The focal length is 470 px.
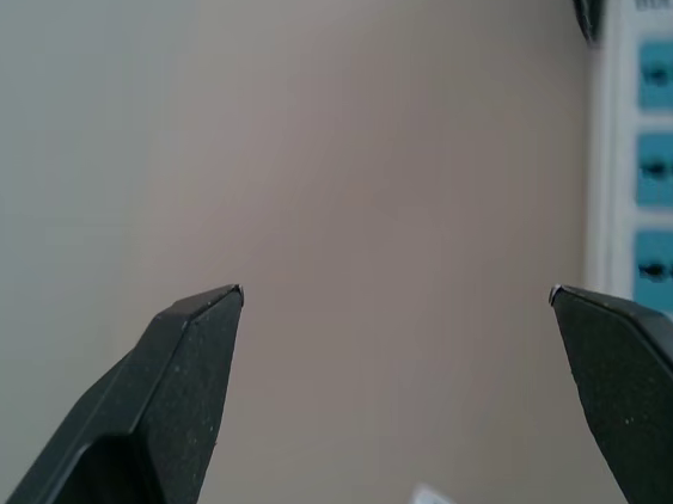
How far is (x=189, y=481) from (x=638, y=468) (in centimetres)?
6.9

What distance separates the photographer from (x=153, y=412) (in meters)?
0.061

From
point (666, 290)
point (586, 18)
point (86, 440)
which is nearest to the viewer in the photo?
point (86, 440)

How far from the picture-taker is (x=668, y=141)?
0.184 meters

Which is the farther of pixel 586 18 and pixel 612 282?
pixel 586 18

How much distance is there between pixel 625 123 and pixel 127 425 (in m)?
0.212

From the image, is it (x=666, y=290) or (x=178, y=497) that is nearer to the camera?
(x=178, y=497)

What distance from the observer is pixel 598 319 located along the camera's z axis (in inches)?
3.26

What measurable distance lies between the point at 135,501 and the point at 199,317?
28 millimetres

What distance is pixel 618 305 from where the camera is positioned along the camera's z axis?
0.260ft

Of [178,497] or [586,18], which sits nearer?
[178,497]

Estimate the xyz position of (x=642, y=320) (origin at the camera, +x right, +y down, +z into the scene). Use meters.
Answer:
(0.049, 0.011, 0.072)

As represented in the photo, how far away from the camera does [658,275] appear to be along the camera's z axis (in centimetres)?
17.4

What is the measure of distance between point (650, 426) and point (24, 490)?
0.274ft

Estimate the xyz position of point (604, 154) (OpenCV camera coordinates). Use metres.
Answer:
(0.113, -0.041, 0.195)

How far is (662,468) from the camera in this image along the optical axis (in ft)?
0.209

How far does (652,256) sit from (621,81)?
0.252 ft

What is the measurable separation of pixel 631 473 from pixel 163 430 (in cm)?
7.2

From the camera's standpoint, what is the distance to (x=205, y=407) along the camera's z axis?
0.257 feet

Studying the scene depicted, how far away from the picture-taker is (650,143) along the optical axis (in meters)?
0.186

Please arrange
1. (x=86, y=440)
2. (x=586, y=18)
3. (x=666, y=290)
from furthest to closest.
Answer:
(x=586, y=18), (x=666, y=290), (x=86, y=440)

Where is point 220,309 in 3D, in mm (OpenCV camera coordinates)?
(-22, 11, 90)

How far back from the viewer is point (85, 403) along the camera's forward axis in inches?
2.41
